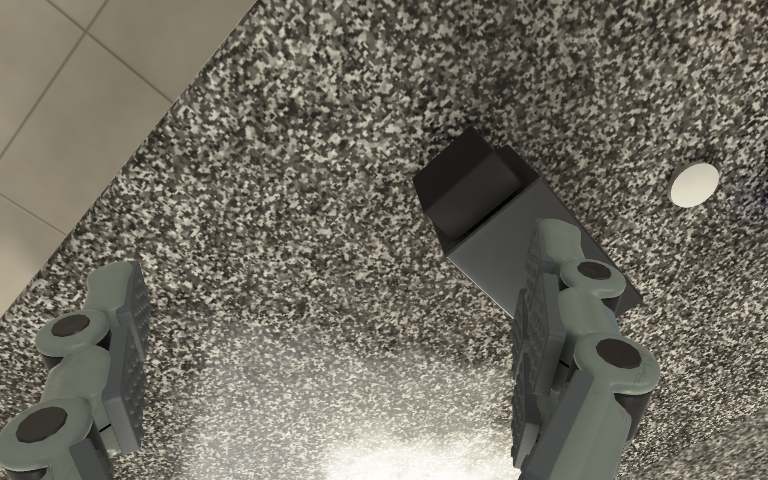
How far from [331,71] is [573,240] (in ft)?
0.804

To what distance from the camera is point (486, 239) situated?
0.278 meters

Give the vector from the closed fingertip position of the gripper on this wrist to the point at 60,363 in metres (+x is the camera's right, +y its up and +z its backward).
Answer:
(-0.059, -0.015, 0.043)

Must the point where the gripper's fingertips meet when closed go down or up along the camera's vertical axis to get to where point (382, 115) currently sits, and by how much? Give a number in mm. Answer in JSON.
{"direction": "up", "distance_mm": 107}

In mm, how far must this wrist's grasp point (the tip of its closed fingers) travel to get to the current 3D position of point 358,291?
273

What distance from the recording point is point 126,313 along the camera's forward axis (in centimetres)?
11.5

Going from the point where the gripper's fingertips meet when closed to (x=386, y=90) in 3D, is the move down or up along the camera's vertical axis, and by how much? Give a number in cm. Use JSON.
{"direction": "up", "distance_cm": 12.3}

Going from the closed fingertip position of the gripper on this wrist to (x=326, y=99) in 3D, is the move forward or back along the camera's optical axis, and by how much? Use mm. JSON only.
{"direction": "forward", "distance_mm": 185}

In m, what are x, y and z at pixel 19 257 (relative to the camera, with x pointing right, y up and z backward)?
(-1.013, -0.049, -1.252)

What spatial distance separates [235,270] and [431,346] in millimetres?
205

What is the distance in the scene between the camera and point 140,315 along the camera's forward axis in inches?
4.91

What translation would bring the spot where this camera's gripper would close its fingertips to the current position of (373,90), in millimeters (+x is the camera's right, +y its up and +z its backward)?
(7, 122, -184)

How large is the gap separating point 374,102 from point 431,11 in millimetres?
72

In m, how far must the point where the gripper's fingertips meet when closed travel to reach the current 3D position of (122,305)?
0.060

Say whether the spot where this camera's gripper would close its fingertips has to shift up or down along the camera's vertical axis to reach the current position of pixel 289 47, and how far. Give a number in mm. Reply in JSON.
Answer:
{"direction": "up", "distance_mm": 146}

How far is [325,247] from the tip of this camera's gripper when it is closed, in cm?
24.8

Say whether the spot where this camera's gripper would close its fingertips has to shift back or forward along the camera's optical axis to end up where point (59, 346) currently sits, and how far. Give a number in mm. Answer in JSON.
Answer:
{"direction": "back", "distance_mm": 43}

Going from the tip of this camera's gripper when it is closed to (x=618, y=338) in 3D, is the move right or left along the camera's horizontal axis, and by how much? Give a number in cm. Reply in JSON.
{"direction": "right", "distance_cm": 6.0}

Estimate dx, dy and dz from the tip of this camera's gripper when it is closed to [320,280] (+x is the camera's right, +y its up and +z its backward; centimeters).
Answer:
(-4.3, -2.3, -26.2)

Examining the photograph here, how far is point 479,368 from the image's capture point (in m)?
0.476
